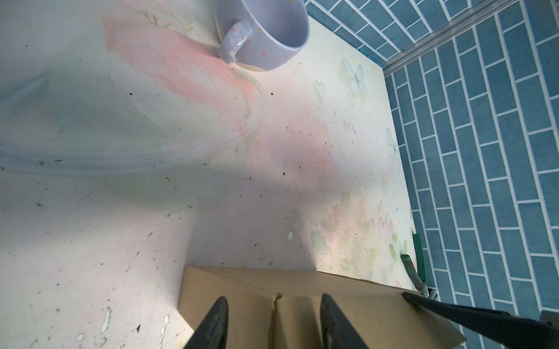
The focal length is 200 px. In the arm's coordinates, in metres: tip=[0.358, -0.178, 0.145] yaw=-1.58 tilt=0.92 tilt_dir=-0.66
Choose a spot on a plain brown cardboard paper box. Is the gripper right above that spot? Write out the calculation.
Plain brown cardboard paper box: pixel (272, 298)
Spot straight below the gripper: (267, 303)
Error right in the picture ≈ 0.002 m
Error up in the picture ≈ 0.002 m
Picture right, in the arm's axes = (cos(yaw), sin(yaw)) = (cos(-1.58), sin(-1.58)) = (-0.009, -1.000)
Picture up, in the arm's axes = (-sin(yaw), cos(yaw)) = (1.000, -0.009)
Move = error right × picture right + error up × picture up = 0.002 × (-0.009, -1.000) + 0.002 × (1.000, -0.009) = (0.002, -0.002) m
Target = tip + move = (0.358, -0.178) + (0.002, -0.002) = (0.360, -0.180) m
Length of the move = √(0.002² + (-0.002)²) = 0.003 m
Lined up (within 0.02 m)? 0.003 < 0.02, so yes
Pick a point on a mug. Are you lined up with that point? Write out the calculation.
Mug: pixel (257, 27)
Spot straight below the gripper: (267, 303)
Error right in the picture ≈ 0.028 m (as if seen from straight overhead; perspective puts the point's pixel left of the landing spot)
Error up in the picture ≈ 0.229 m
Picture right, in the arm's axes = (cos(yaw), sin(yaw)) = (cos(-1.58), sin(-1.58)) = (-0.009, -1.000)
Picture up, in the arm's axes = (-sin(yaw), cos(yaw)) = (1.000, -0.009)
Move = error right × picture right + error up × picture up = 0.028 × (-0.009, -1.000) + 0.229 × (1.000, -0.009) = (0.229, -0.030) m
Target = tip + move = (0.358, -0.178) + (0.229, -0.030) = (0.587, -0.208) m
Length of the move = √(0.229² + (-0.030)²) = 0.231 m
Lined up (within 0.02 m)? 0.231 ≥ 0.02, so no
